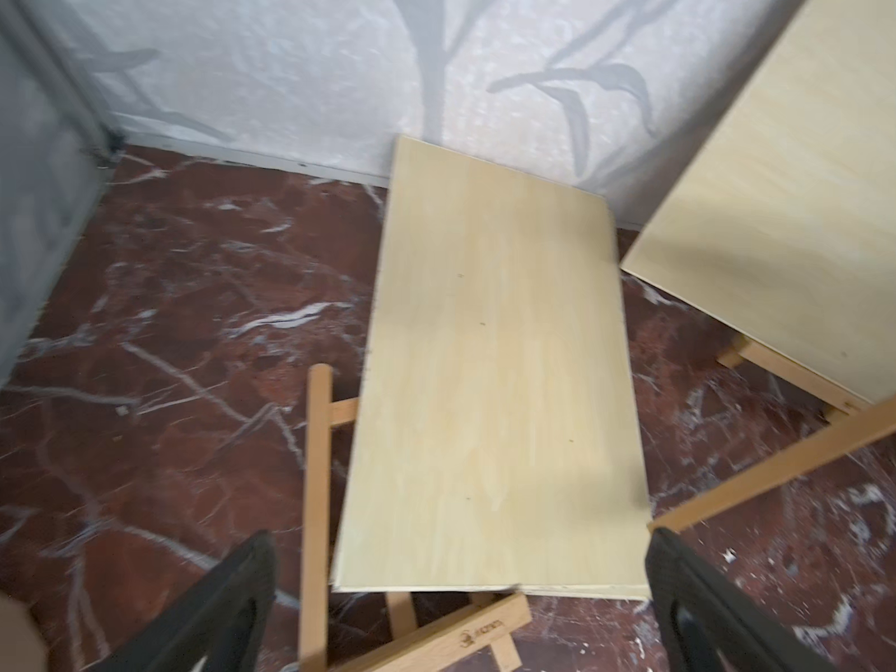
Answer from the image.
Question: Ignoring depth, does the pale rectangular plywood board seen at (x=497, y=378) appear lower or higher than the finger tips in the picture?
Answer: higher

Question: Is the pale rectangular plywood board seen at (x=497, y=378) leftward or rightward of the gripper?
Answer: right

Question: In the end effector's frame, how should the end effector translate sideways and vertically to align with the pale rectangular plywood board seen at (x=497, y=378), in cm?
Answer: right by 3.5 centimeters, down by 12.1 centimeters

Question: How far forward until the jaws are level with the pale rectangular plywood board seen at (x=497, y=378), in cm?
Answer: 25.8 centimeters

